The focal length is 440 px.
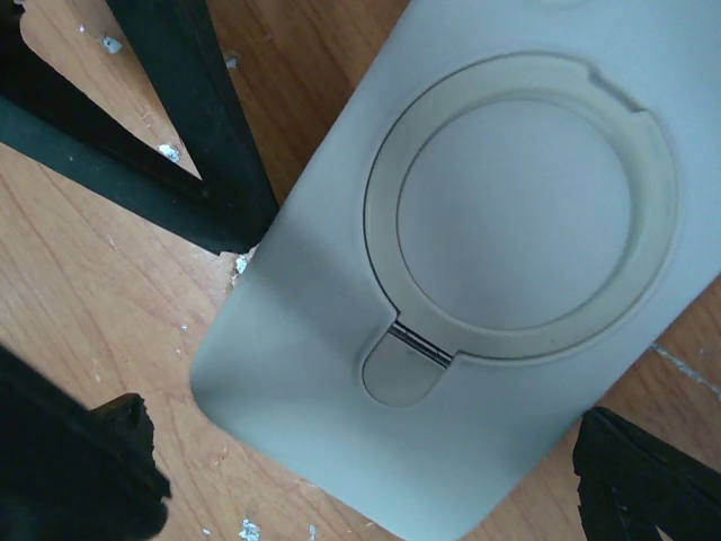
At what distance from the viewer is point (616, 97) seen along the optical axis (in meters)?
0.076

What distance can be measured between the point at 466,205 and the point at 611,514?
6.4 centimetres

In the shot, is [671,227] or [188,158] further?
[188,158]

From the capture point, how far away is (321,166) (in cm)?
8.3

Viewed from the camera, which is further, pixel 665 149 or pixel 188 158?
pixel 188 158

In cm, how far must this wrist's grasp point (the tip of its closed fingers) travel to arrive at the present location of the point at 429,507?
2.6

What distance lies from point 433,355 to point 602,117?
0.054 meters

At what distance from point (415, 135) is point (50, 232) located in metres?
0.108

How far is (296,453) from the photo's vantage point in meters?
0.097

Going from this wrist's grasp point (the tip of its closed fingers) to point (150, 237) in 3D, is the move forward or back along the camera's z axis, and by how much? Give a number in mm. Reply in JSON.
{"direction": "forward", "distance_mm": 22}

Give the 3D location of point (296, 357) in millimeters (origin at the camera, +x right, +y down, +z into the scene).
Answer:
(-13, 18, 91)

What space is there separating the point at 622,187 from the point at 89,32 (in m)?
0.129

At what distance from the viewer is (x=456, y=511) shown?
98 millimetres

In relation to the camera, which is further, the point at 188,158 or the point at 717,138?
the point at 188,158

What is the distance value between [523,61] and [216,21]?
0.072 m

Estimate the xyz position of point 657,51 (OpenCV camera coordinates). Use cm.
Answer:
(5.1, -3.7, 7.5)

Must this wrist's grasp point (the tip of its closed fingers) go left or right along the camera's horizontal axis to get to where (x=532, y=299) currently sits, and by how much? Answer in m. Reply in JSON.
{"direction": "right", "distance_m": 0.032}

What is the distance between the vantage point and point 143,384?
126 mm

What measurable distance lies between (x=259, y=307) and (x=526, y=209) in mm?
55

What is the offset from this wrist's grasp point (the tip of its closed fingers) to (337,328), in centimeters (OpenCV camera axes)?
(-0.6, -2.0, -0.6)

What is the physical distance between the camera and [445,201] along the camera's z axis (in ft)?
0.273

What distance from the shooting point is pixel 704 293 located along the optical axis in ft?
0.300

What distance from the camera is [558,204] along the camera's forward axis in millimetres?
82

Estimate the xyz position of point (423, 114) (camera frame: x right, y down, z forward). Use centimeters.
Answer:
(1.1, -2.8, 8.0)

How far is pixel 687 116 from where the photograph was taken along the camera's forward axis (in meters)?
0.076
